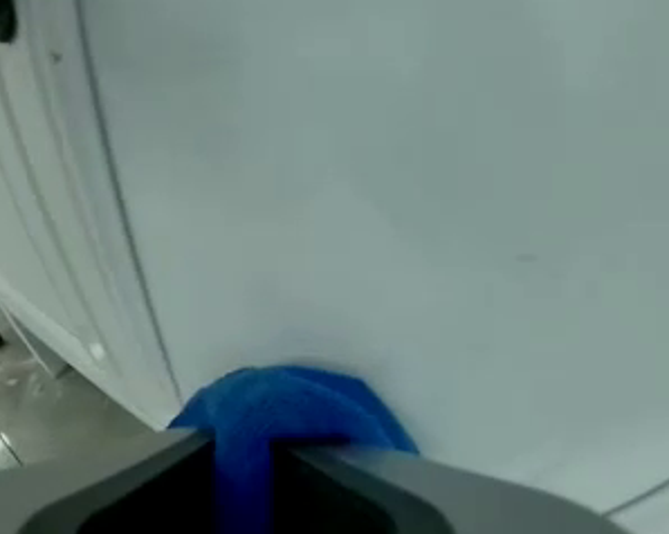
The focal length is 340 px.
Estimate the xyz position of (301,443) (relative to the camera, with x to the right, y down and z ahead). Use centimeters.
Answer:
(-0.8, 5.3, 9.6)

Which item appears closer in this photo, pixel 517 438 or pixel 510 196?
pixel 510 196

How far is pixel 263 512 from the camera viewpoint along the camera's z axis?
0.295 feet

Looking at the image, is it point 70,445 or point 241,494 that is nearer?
point 241,494

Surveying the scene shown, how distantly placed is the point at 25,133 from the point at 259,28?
0.10m

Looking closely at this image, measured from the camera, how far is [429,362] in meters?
0.08

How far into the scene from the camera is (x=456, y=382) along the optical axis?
0.273 feet

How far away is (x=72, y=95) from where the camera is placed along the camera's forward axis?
0.225 feet

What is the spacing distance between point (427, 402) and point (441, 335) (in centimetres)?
2.7

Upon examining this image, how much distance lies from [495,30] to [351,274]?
52 millimetres

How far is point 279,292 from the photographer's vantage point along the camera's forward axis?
3.46 inches

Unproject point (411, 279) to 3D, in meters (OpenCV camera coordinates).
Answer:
(0.016, 0.002, 0.071)

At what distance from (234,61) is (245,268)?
51 millimetres

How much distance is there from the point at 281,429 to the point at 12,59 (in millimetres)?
147

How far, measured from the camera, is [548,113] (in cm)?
4.5

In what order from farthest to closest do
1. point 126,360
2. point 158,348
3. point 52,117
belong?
point 126,360, point 158,348, point 52,117

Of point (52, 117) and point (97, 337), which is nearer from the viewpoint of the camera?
point (52, 117)

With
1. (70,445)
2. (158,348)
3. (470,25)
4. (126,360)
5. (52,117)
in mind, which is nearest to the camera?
(470,25)

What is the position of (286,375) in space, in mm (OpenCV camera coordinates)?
(-14, 34, 104)

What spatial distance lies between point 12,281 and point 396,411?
1.098 ft

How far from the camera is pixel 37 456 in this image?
32.6 centimetres

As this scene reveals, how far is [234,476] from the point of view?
89 mm

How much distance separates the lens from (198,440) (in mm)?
87
